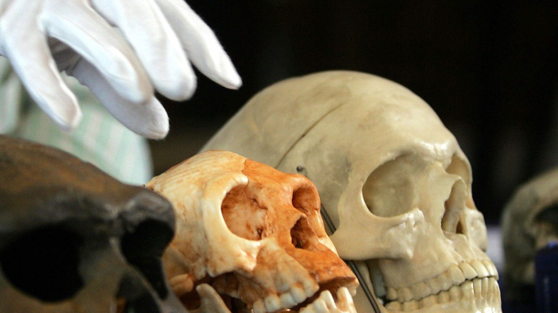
How far does the camera sit from the large pale skull at (385, 207)? Use millimetres.
=> The camera sees the large pale skull at (385, 207) at a depth of 754 millimeters.
How far does the camera sit from the metal support pin at (349, 262)? Use millimetres.
=> The camera sees the metal support pin at (349, 262) at a depth of 745 millimeters.
How far does the camera sit from pixel (288, 127)? Use millimetres.
=> The camera sees pixel (288, 127) at a depth of 765 millimeters.
